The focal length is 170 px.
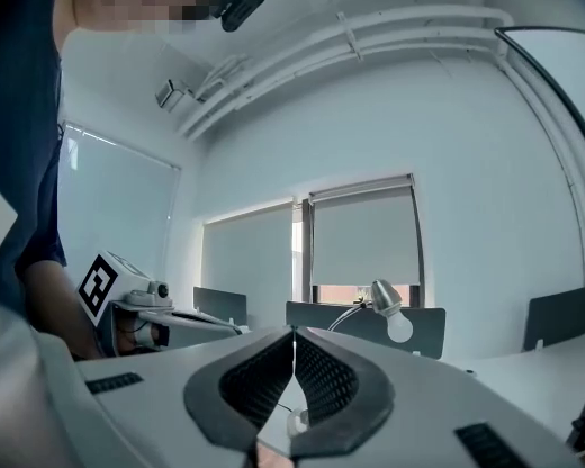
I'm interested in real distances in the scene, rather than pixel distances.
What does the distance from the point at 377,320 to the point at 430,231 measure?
502 mm

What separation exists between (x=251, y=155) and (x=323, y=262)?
118.3 centimetres

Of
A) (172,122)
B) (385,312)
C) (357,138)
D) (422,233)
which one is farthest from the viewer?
(172,122)

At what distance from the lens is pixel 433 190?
716 mm

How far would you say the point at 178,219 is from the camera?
1758 mm

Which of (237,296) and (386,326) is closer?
(386,326)

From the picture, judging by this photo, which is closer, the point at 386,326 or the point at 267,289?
the point at 386,326

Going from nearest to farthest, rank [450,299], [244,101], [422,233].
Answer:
[450,299] < [422,233] < [244,101]

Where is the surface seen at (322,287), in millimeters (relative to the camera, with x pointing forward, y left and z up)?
(1224, -223, -400)

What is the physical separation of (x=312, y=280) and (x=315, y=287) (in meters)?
0.08

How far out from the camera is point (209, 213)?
5.558 ft

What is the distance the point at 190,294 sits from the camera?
175.5 cm

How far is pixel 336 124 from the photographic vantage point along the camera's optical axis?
1.12m

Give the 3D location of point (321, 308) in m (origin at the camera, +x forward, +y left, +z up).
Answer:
(0.825, -0.148, -0.388)

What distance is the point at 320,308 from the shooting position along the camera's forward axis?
82.9 cm

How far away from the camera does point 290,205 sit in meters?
1.35

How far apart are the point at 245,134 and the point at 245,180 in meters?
0.63

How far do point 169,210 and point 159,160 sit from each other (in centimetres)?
60.2

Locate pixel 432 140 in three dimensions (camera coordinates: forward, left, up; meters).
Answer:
(0.757, -0.804, 0.564)

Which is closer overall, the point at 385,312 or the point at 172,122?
the point at 385,312

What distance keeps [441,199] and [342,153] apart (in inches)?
25.85

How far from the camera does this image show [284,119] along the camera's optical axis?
4.690 ft

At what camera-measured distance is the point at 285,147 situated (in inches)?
52.43
